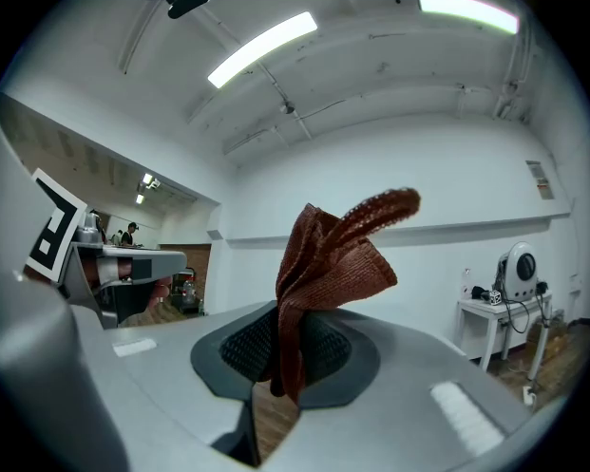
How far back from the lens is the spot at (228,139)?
approximately 2.137 m
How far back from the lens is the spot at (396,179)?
approximately 1.211 m
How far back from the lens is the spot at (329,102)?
approximately 1.323 m
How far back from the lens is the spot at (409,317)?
approximately 1.001 m
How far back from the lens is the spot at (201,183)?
approximately 1.982 m
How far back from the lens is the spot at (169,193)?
approximately 3.646 m
